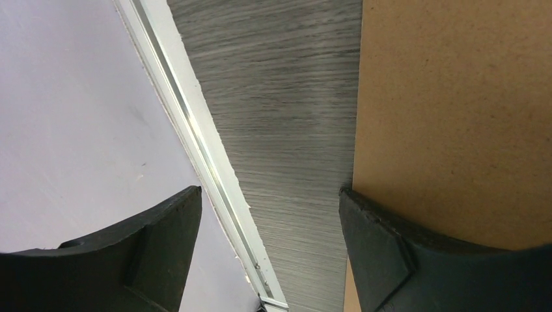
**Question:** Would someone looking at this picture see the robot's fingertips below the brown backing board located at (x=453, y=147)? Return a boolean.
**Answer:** true

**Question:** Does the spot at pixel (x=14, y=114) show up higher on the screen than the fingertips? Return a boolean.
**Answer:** true

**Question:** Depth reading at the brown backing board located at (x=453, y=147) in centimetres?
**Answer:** 11.1 cm

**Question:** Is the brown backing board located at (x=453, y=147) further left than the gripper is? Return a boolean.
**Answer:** false

